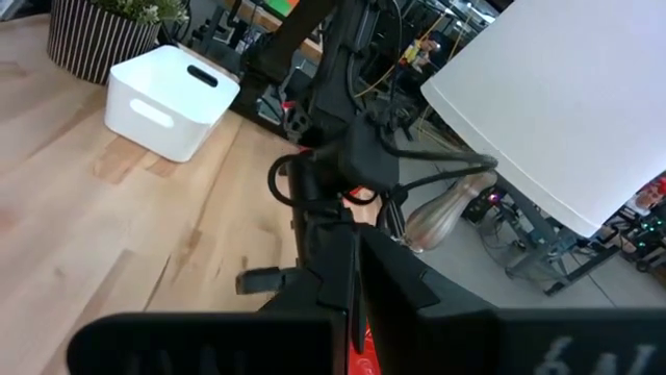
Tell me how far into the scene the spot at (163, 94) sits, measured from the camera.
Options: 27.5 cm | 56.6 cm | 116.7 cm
56.6 cm
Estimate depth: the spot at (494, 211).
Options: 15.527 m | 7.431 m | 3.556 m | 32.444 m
3.556 m
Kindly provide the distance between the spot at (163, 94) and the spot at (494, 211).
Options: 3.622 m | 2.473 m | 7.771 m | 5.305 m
3.622 m
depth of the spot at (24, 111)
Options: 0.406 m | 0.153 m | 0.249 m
0.406 m
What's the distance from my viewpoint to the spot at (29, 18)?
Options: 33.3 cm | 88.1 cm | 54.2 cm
54.2 cm
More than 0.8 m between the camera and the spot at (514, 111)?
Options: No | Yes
No
